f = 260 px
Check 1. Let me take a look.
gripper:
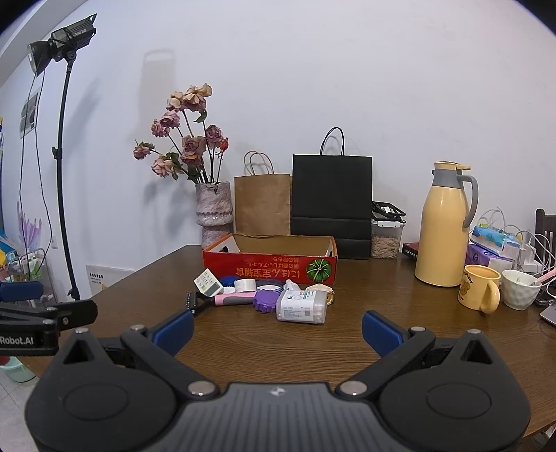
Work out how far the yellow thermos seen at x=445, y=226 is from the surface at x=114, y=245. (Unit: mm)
From the yellow thermos seen at x=445, y=226 to the surface at x=114, y=245 it is 1387 mm.

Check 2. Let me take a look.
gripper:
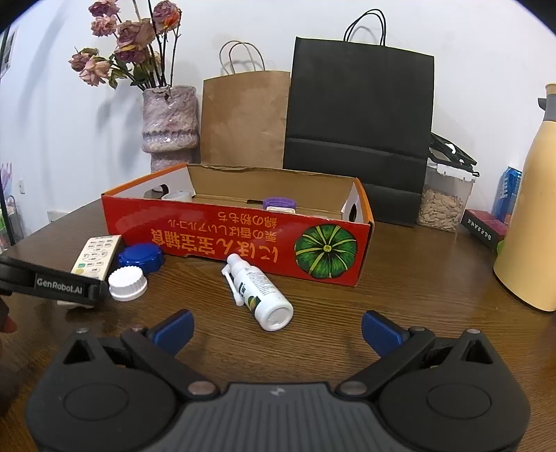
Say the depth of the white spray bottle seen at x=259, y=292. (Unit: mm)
Along the camera's viewing axis, the white spray bottle seen at x=259, y=292 is 201 mm out.

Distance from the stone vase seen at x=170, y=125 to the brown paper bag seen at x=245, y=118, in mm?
The distance of the brown paper bag seen at x=245, y=118 from the stone vase seen at x=170, y=125 is about 160 mm.

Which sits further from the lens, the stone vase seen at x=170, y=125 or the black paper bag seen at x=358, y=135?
Comparing the stone vase seen at x=170, y=125 and the black paper bag seen at x=358, y=135, the more distant object is the stone vase.

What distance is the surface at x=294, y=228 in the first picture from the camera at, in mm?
The distance between the lens and the surface at x=294, y=228 in the first picture is 827 mm.

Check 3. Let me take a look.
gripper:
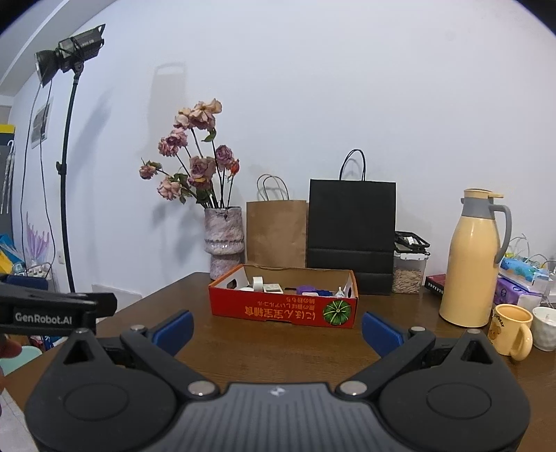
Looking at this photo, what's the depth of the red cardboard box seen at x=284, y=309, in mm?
By my estimate, the red cardboard box seen at x=284, y=309 is 543 mm from the camera.

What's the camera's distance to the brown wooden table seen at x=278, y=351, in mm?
In this image, the depth of the brown wooden table seen at x=278, y=351 is roughly 442 mm.

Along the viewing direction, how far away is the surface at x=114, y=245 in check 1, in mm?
The surface at x=114, y=245 in check 1 sits 1138 mm from the camera.

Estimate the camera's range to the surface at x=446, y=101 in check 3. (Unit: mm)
The distance from the camera to the surface at x=446, y=101 in check 3 comes out to 651 mm.

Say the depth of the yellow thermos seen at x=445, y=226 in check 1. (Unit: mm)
Along the camera's viewing axis, the yellow thermos seen at x=445, y=226 in check 1 is 532 mm out.

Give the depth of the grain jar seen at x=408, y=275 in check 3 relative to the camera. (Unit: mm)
The distance from the camera to the grain jar seen at x=408, y=275 in check 3 comes out to 702 mm.

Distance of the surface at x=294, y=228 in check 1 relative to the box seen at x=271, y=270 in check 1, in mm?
The straight-line distance between the box seen at x=271, y=270 in check 1 and the surface at x=294, y=228 in check 1 is 251 mm.

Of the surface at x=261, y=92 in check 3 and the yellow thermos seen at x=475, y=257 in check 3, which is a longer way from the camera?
Seen from the camera, of the surface at x=261, y=92 in check 3 and the yellow thermos seen at x=475, y=257 in check 3 the further one is the surface at x=261, y=92 in check 3.

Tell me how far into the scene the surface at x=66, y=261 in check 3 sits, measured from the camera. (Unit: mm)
From where the picture was taken, the surface at x=66, y=261 in check 3 is about 746 mm away.

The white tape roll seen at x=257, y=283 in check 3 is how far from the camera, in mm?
The white tape roll seen at x=257, y=283 in check 3 appears at a camera distance of 722 mm.

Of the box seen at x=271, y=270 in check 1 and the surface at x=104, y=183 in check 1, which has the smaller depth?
Of the box seen at x=271, y=270 in check 1 and the surface at x=104, y=183 in check 1, the shallower in depth is the box seen at x=271, y=270 in check 1.

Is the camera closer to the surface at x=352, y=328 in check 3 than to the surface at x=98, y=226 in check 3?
yes

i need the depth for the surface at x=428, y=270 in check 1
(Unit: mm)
By my estimate, the surface at x=428, y=270 in check 1 is 582 mm from the camera.

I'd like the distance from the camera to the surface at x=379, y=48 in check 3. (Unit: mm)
The distance from the camera to the surface at x=379, y=48 in check 3 is 666 mm.

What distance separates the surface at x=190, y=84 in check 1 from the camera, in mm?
The distance between the lens and the surface at x=190, y=84 in check 1 is 859 mm.

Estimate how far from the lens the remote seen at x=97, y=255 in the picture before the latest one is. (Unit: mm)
The remote seen at x=97, y=255 in the picture before the latest one appears at a camera distance of 243 mm.

